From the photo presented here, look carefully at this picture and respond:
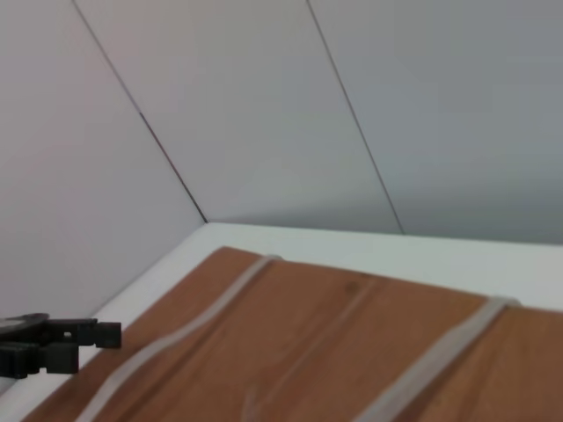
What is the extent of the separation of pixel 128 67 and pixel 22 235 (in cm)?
32.9

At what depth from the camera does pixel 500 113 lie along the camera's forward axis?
1.809ft

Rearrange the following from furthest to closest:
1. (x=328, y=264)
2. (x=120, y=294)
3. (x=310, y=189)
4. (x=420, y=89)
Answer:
(x=120, y=294) → (x=310, y=189) → (x=328, y=264) → (x=420, y=89)

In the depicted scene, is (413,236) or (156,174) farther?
(156,174)

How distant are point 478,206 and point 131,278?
2.088ft

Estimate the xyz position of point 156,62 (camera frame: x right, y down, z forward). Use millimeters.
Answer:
(-212, -242, 867)

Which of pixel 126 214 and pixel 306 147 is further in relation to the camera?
pixel 126 214

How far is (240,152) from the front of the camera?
87.2 centimetres

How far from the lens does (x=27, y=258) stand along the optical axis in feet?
2.833

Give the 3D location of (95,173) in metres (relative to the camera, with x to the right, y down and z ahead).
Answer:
(-0.334, -0.067, 0.933)

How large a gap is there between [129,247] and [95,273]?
0.077 meters

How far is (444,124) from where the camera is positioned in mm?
600

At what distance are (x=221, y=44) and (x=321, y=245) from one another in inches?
12.57

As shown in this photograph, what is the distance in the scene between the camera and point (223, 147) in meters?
0.894

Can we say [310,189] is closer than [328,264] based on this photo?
No

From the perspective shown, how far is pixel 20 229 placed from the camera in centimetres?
85.5

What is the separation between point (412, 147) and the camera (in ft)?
2.131

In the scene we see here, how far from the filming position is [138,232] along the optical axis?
994 mm

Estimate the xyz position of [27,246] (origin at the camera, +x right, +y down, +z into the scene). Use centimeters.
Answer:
(-41.7, 5.5, 86.3)

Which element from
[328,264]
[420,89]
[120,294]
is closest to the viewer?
[420,89]

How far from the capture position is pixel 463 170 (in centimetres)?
62.3

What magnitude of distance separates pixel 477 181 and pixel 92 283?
2.179 ft

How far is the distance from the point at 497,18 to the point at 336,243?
0.368 m
